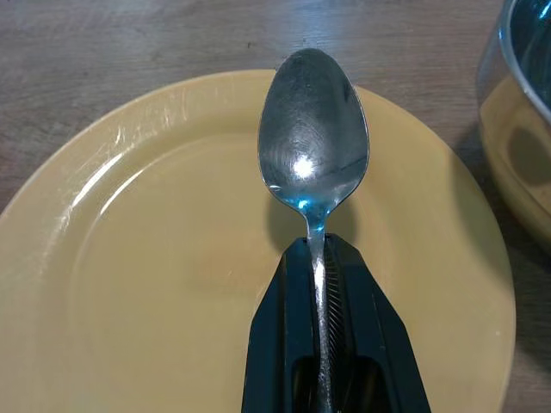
1. How much farther from the camera is pixel (23, 89) than pixel (437, 118)? Tell me briefly.
Around 1.6 in, I think.
2. Which has the lower depth value, pixel (132, 20) or pixel (400, 271)? Tell me briefly.
Should be pixel (400, 271).
3. Checking: how far is the metal spoon at (315, 134) from my camera right now? Answer in a sentence.
It's roughly 4.8 in from the lens.
